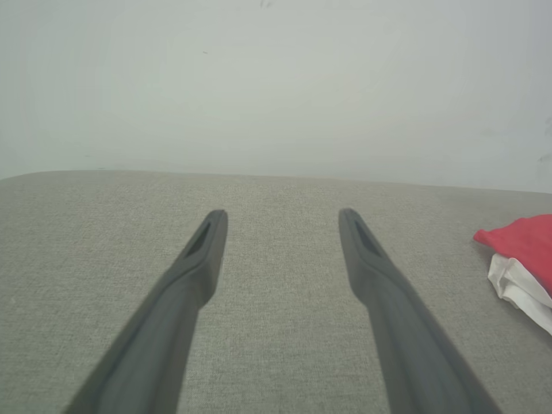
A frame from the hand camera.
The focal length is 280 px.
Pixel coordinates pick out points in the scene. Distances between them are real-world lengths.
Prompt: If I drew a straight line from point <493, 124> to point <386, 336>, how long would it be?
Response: 30.1 in.

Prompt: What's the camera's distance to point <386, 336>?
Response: 2.5 in.

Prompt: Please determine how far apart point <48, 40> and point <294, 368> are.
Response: 26.6 in.

